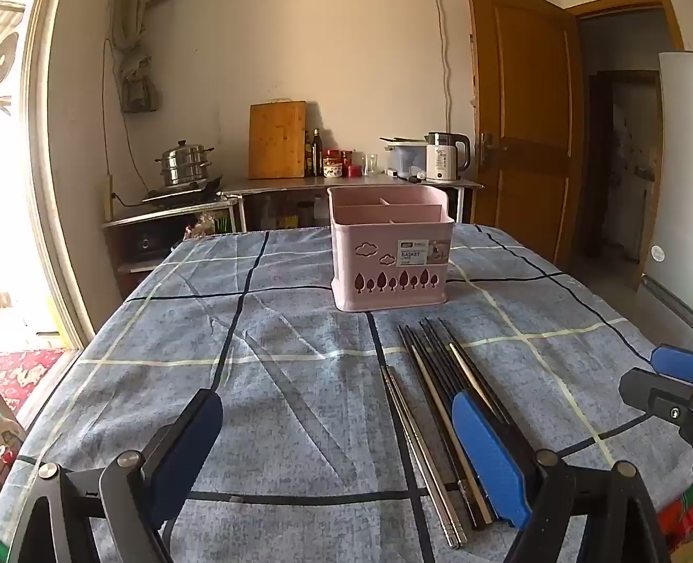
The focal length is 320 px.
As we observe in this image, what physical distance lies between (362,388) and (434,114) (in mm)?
1826

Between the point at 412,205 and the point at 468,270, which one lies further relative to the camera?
the point at 468,270

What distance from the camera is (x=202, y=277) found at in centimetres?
49.5

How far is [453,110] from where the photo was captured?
1642mm

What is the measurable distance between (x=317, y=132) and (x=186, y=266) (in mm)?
1334

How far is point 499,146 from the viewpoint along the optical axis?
1.400 metres

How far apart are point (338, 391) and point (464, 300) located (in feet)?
0.758

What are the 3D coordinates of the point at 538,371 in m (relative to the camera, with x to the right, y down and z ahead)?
(0.197, 0.087, 0.272)

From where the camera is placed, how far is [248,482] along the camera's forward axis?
0.181 meters

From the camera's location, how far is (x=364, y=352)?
0.319 metres

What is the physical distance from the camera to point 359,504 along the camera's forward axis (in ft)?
0.555

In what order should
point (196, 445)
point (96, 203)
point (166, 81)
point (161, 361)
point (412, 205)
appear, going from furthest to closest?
1. point (166, 81)
2. point (96, 203)
3. point (412, 205)
4. point (161, 361)
5. point (196, 445)

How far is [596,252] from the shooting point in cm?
262.7

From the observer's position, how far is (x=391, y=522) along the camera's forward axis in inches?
6.13

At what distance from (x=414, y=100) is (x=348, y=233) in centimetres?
164.6

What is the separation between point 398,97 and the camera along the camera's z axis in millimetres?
1595

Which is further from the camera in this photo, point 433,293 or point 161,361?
point 433,293

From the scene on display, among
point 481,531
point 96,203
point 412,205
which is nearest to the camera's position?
point 481,531

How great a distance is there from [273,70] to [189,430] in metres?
1.902

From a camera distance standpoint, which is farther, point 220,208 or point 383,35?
point 383,35

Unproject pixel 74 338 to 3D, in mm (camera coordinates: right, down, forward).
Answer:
(-1331, 251, 1120)

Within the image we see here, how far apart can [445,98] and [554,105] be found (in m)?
0.662

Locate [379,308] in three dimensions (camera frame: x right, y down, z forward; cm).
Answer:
(4.2, 3.5, 40.2)
